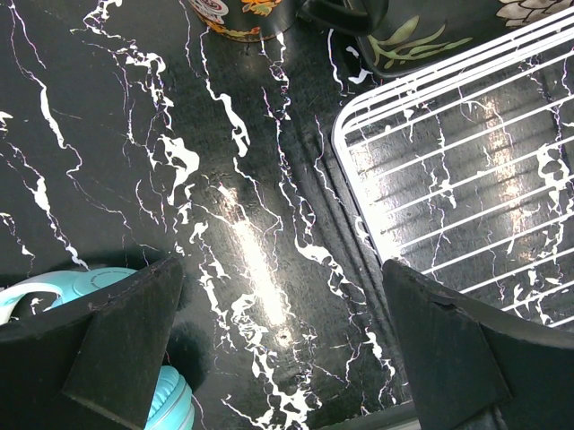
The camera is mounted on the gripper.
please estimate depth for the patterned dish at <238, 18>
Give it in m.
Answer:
I'd estimate 0.222 meters.
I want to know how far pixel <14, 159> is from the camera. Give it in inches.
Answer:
11.4 inches from the camera.
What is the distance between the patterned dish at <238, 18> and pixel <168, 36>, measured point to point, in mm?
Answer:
That's roughly 84 millimeters.
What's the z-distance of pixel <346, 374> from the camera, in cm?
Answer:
It's roughly 33.3 centimeters from the lens.
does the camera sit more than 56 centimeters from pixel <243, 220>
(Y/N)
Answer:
N
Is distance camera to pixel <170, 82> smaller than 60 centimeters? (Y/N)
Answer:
Y
